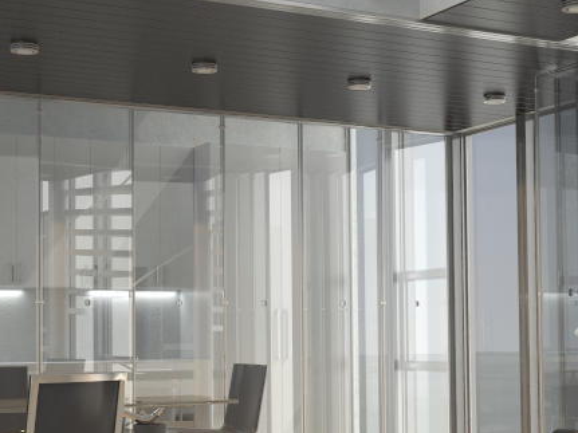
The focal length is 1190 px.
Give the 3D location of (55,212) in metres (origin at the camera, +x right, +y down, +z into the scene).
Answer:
(-1.55, -0.02, 7.98)

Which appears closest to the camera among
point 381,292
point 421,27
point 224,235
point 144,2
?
point 144,2

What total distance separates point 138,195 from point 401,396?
8.47 ft

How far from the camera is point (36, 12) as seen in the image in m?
5.97

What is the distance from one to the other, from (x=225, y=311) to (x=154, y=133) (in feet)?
4.43

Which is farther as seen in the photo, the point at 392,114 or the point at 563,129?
the point at 392,114

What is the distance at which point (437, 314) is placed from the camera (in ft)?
30.7

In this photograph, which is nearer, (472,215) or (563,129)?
(563,129)

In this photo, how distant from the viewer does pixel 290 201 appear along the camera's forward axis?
29.0 ft

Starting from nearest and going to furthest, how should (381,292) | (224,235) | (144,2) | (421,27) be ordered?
(144,2) → (421,27) → (224,235) → (381,292)

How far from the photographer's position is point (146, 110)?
839 cm

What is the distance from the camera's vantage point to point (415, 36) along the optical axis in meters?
6.47

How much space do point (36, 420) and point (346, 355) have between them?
3.73 meters

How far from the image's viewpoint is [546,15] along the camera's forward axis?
6.05 metres

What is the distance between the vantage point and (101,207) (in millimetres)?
8151

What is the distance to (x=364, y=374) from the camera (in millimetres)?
8972

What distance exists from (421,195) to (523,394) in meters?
1.80

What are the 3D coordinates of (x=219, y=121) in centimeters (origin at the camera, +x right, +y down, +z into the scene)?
(-50, -68, 858)

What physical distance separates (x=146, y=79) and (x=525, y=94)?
8.31ft

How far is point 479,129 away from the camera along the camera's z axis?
9372mm

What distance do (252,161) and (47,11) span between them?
9.76 ft

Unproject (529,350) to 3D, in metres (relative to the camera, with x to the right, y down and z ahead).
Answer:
(1.75, 0.98, 8.58)

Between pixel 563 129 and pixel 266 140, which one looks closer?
pixel 563 129
